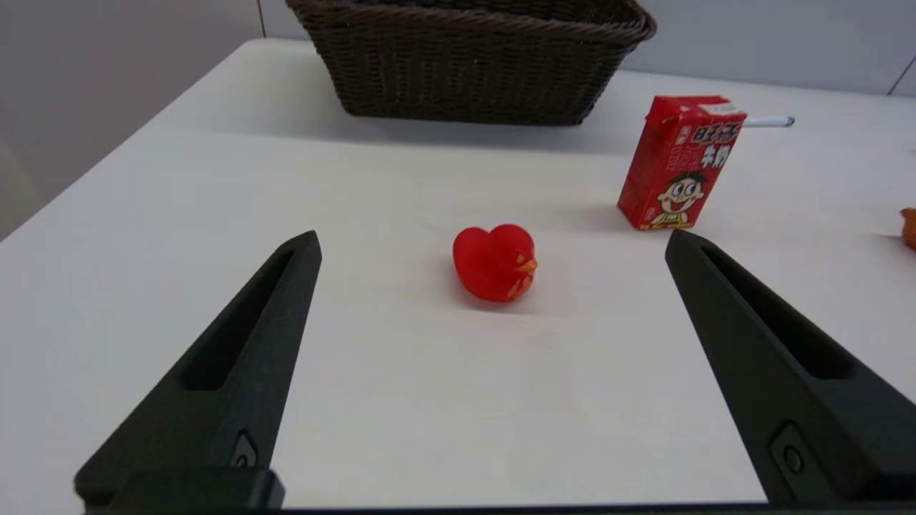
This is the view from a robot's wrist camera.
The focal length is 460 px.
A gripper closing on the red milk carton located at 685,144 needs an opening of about 56 millimeters.
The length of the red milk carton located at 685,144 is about 90 millimeters.
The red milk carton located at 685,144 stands 86 millimeters high.
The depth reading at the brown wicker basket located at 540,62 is 370 millimeters.
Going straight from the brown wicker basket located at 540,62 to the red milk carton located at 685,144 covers 145 millimeters.
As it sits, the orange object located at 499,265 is 37 millimeters tall.
